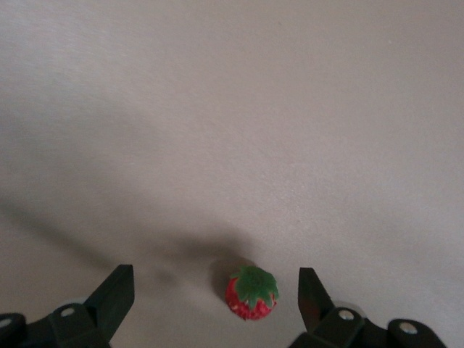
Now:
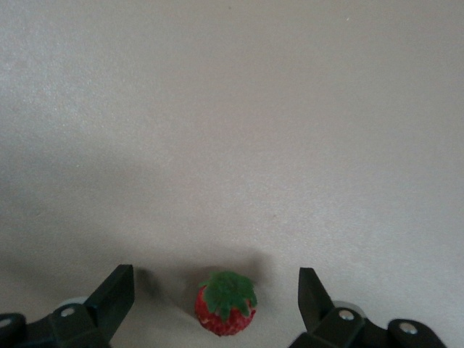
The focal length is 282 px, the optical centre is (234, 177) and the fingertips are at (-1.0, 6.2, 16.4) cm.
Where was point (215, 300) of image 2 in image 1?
[245, 292]
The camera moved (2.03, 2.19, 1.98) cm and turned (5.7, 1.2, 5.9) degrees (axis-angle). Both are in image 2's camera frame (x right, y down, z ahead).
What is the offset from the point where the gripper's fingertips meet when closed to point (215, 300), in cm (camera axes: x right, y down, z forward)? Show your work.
Same point in image 1: (245, 292)
Lens distortion: small
Corrected for the turn = (245, 292) rotated by (-5.7, -1.2, -5.9) degrees = (253, 324)
Disparity in x = 253 - 215 = 38 px
Pixels from centre = 253 - 234 = 19 px
Depth = (focal length × move right - pixels from centre × move ahead) / disparity = (282 × 2.03 - 19 × 1.98) / 38 = (572.46 - 37.62) / 38 = 534.84 / 38 = 14.1 cm
Right of the camera = (x - centre x) × depth / focal length = (215 - 234) × 14.1 / 282 = -0.9 cm
Down from the camera = (y - centre y) × depth / focal length = (300 - 177) × 14.1 / 282 = 6.1 cm
Offset = (right, down, depth) - fingertips = (-0.9, 6.1, 14.1) - (-1.0, 6.2, 16.4) = (0.1, -0.1, -2.3) cm
Would closing now pinch that exact spot? yes
